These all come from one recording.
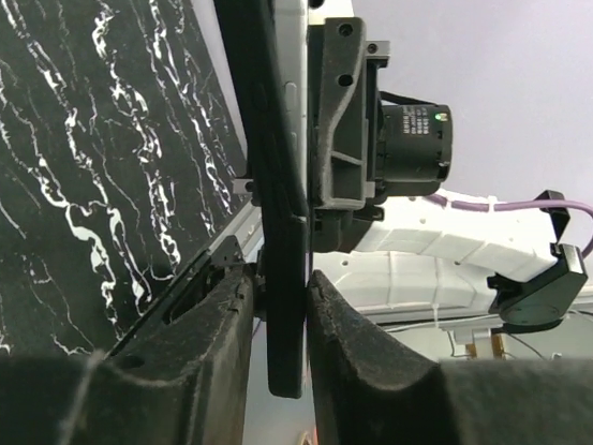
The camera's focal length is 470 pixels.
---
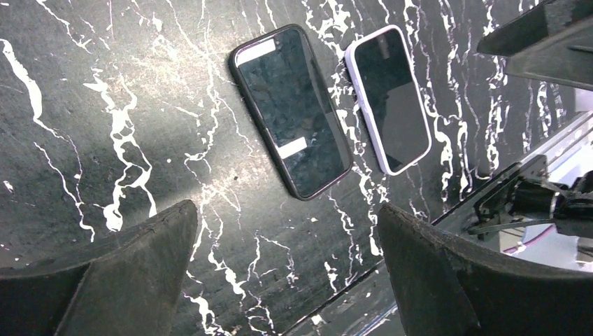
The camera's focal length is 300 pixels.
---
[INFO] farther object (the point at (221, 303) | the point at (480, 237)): the point at (480, 237)
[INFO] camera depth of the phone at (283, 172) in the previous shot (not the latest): 11.8 centimeters
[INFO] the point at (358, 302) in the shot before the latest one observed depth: 10.8 centimeters
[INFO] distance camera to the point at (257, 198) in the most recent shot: 27.7 centimeters
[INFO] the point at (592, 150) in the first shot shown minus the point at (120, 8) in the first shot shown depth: 15.7 centimeters
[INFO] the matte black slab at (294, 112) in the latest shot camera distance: 27.1 centimeters
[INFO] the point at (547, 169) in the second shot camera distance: 52.4 centimeters
